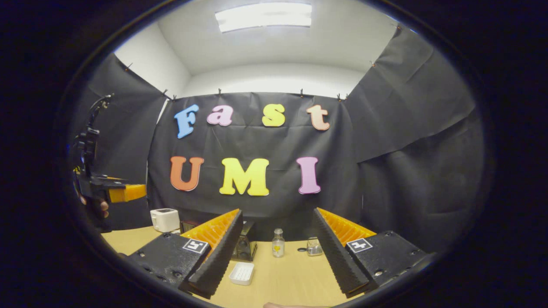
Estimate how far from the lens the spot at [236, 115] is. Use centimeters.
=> About 108.5 cm
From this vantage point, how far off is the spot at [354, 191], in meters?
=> About 0.840 m
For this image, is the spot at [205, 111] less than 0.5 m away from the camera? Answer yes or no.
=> No
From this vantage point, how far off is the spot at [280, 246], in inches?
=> About 19.8 in
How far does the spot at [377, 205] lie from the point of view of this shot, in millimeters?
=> About 605 mm
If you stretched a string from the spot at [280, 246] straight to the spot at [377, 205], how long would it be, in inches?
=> About 24.5 in
